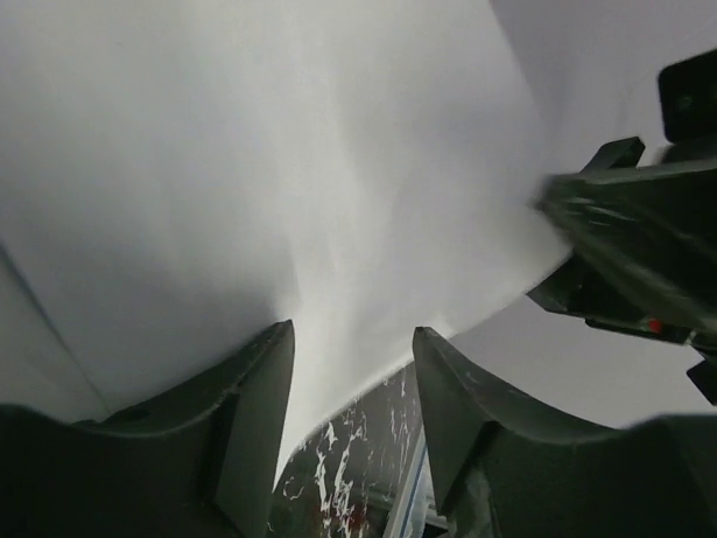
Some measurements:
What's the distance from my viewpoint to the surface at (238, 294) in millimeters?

121 mm, roughly.

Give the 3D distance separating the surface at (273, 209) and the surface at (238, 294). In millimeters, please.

My estimate is 27 mm.

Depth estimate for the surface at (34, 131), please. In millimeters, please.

Close to 64 mm.

